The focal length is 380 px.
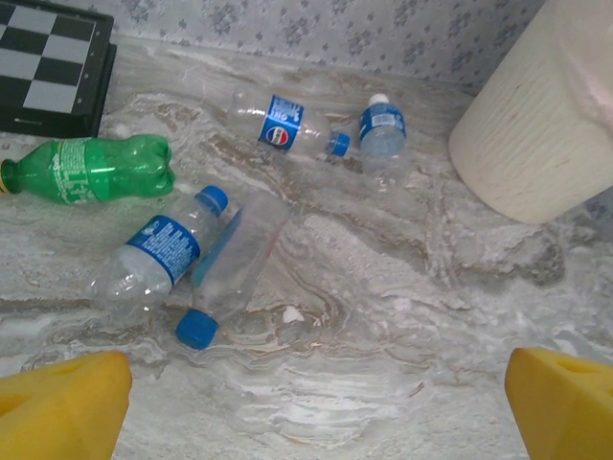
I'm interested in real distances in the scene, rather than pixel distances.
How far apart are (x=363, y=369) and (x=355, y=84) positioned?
46.6 centimetres

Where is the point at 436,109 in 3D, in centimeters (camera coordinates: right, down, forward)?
(22.6, -21.8, 67.5)

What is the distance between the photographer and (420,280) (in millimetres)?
455

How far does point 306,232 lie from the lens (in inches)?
17.34

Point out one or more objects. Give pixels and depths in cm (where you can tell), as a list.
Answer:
- green bottle (91, 171): 33.1 cm
- blue-labelled bottle (158, 254): 30.9 cm
- clear bottle (230, 264)
- white-capped bottle (383, 134): 49.5 cm
- Pepsi bottle (287, 129): 45.8 cm
- bin (536, 134): 46.8 cm

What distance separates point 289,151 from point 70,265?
28.5 cm

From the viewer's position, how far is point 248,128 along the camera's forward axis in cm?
46.6

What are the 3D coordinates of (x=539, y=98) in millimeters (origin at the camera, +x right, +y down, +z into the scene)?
(276, -160, 449)

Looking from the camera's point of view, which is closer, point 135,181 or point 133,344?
point 133,344

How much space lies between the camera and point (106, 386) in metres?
0.085

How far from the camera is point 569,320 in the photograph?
0.500 metres

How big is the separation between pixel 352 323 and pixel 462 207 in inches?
10.66

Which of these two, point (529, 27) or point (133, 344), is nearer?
point (133, 344)

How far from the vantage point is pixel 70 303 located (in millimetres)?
322

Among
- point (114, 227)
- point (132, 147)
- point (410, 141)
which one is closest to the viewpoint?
point (132, 147)

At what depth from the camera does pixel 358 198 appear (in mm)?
496

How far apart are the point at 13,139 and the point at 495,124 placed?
577 millimetres

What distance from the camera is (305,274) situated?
1.347 feet
